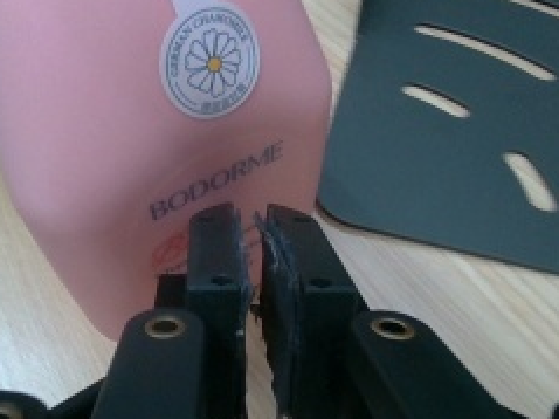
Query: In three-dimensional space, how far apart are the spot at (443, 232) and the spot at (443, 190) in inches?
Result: About 0.7 inches.
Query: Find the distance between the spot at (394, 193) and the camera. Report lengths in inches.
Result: About 6.8 inches.
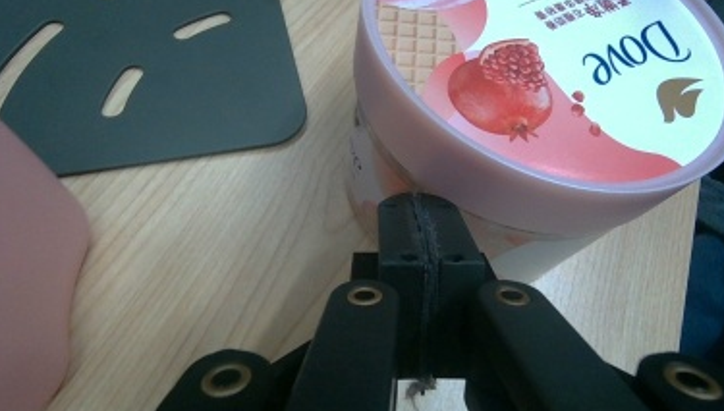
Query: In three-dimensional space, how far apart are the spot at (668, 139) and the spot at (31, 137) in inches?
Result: About 7.4 inches.
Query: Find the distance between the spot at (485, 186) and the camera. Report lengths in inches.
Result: About 3.1 inches.
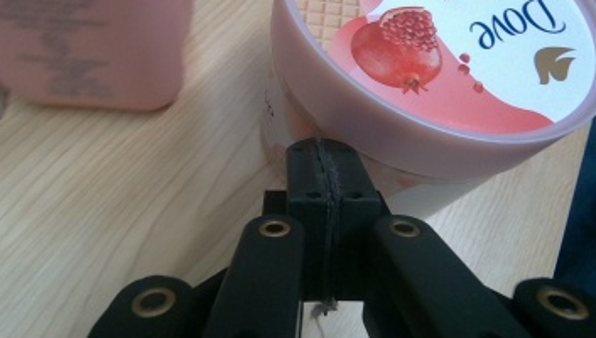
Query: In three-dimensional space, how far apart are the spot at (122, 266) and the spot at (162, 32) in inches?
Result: About 3.1 inches.
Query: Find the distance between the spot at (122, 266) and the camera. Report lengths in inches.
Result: About 4.8 inches.
